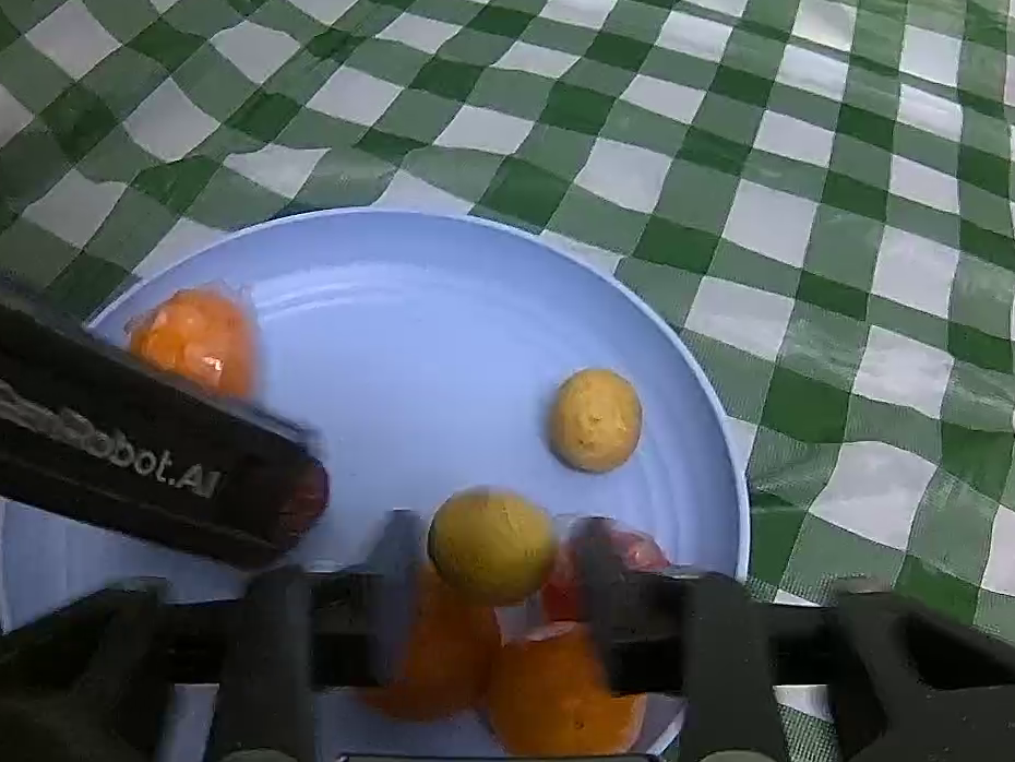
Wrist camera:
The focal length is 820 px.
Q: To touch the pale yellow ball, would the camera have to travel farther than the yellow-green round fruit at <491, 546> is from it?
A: Yes.
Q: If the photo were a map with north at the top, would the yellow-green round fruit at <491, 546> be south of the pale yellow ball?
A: Yes.
